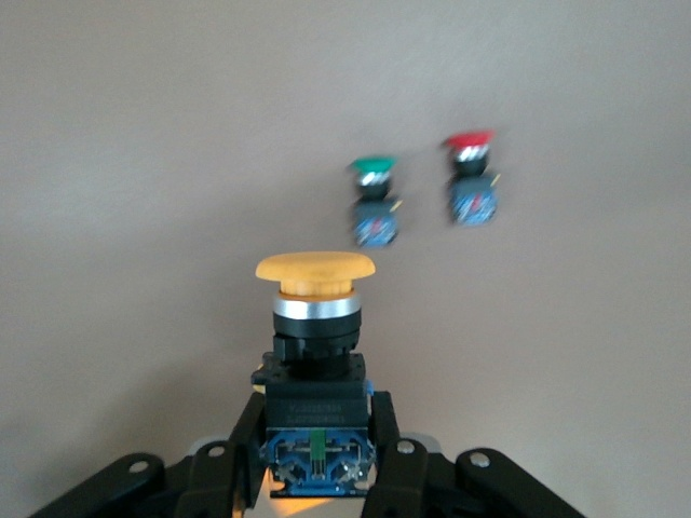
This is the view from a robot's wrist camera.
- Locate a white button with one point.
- I'd need a view that shows the white button, and this one doesn't.
